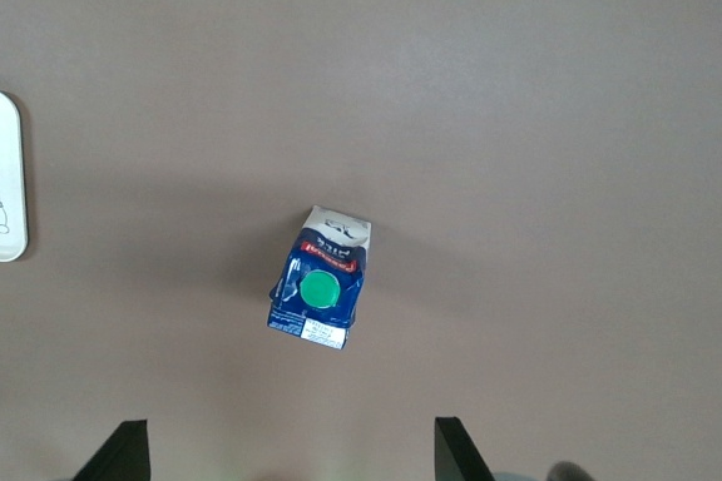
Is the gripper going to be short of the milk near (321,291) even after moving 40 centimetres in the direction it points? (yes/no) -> no
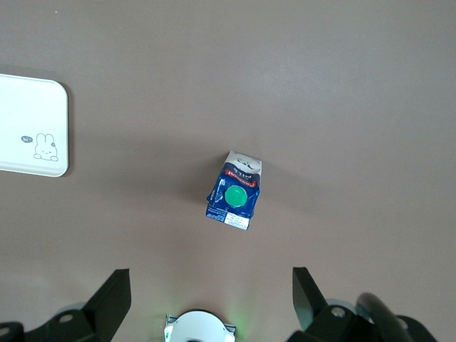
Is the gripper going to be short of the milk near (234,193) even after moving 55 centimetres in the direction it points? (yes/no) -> no
